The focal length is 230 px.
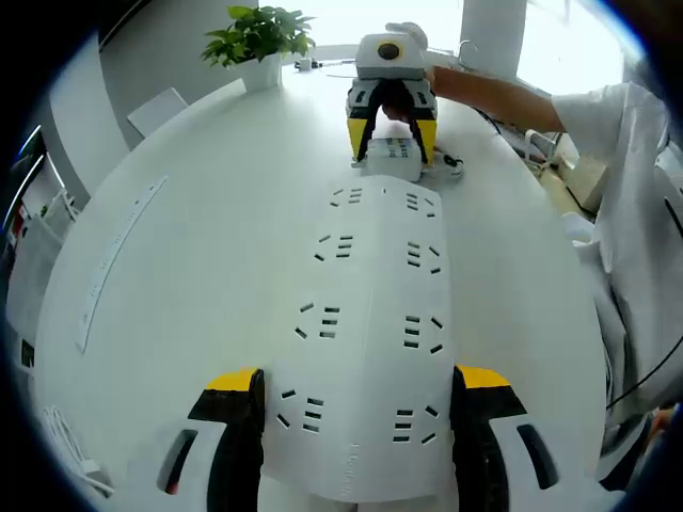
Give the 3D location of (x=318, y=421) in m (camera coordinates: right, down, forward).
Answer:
(-0.013, 0.064, 0.076)

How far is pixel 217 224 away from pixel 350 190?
132 mm

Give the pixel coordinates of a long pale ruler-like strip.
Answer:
[109, 260]

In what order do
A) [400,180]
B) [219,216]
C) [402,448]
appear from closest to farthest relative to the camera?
[402,448] < [400,180] < [219,216]

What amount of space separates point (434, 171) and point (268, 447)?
0.866 feet

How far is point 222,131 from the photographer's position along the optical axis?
327 mm

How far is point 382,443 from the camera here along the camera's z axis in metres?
0.069

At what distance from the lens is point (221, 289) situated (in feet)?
0.490

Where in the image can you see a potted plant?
[258,43]

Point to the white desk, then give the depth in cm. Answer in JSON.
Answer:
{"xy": [193, 212], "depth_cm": 19.9}

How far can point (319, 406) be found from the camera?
0.080 m

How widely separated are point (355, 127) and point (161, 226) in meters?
0.243

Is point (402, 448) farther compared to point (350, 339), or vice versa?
point (350, 339)

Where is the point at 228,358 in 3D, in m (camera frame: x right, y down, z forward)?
(-0.079, 0.060, 0.122)

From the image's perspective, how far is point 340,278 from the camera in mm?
116

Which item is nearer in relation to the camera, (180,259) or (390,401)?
(390,401)

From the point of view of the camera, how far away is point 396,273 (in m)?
0.116

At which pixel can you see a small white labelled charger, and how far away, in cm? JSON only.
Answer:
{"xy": [392, 158], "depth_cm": 17.7}

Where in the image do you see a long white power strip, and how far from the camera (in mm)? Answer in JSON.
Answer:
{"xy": [369, 320], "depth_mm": 103}

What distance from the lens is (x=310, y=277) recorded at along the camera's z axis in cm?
12.0

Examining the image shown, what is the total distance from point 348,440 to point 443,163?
0.824 feet

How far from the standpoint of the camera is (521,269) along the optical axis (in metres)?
0.152
